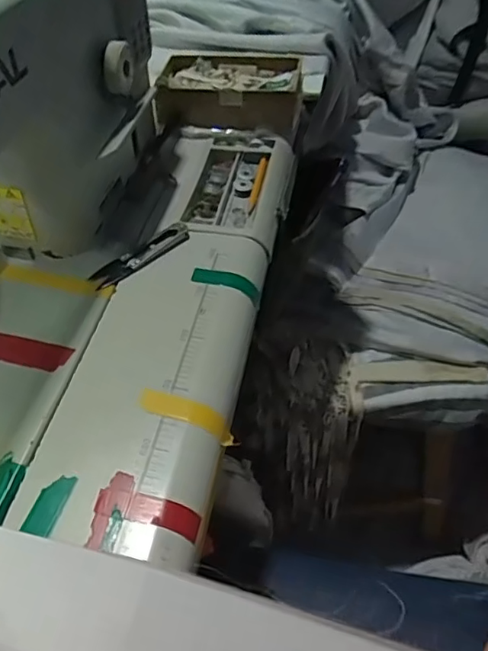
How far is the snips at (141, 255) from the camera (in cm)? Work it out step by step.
Edges: (97, 283), (187, 227)
Actual size across the line of sight ~ 9.5 cm
Size in pixels = sqrt((187 - 97)**2 + (283 - 227)**2) = 106 px
Focal length ~ 550 px
Depth = focal length * actual size / size in pixels = 550 * 9.5 / 106 = 49.3 cm
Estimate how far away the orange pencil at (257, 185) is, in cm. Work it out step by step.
Edges: (265, 155), (250, 214)
Actual size across the line of sight ~ 6.3 cm
Size in pixels = sqrt((265 - 250)**2 + (214 - 155)**2) = 61 px
Depth = focal length * actual size / size in pixels = 550 * 6.3 / 61 = 56.8 cm
